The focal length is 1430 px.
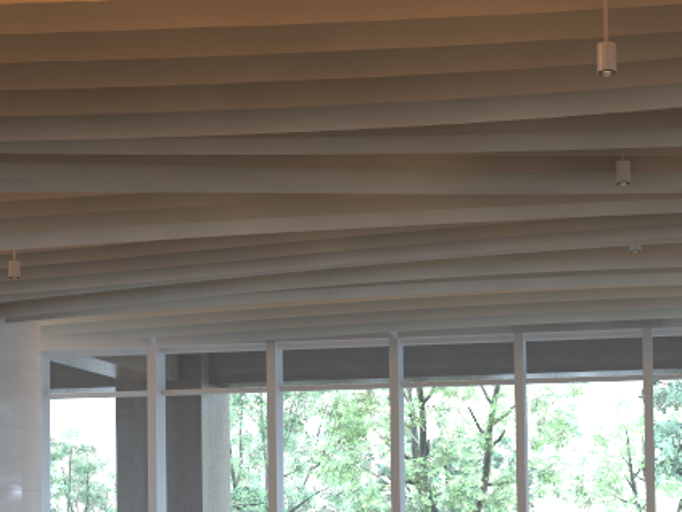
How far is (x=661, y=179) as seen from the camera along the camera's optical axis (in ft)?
29.4

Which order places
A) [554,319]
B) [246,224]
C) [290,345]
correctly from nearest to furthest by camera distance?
[246,224], [554,319], [290,345]

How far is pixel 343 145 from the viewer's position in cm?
820

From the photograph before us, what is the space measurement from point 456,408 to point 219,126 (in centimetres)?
827

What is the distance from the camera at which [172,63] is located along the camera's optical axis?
7586mm

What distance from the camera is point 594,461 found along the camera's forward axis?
15095mm

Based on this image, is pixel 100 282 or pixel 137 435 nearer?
pixel 100 282

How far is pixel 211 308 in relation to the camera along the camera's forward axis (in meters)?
15.5

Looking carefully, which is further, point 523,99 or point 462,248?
point 462,248

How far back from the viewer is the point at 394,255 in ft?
36.8

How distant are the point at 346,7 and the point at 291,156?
6.07ft

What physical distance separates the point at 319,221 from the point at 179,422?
6.65m

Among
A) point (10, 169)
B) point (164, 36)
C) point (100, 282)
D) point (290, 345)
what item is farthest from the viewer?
point (290, 345)

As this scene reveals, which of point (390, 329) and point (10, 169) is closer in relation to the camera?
point (10, 169)

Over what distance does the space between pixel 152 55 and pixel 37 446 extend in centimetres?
842

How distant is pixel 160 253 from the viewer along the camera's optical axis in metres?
11.9

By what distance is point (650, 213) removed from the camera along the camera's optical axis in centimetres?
963

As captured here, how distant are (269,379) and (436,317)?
7.19ft

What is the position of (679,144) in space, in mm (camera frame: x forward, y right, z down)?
(7976, 1882, -625)

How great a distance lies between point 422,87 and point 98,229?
12.8 feet

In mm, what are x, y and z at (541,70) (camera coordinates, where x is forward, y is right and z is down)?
(7360, 1016, -931)

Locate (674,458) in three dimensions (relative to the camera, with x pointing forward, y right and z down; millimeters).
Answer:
(14903, 3560, 2125)

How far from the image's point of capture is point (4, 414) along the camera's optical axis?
1434cm
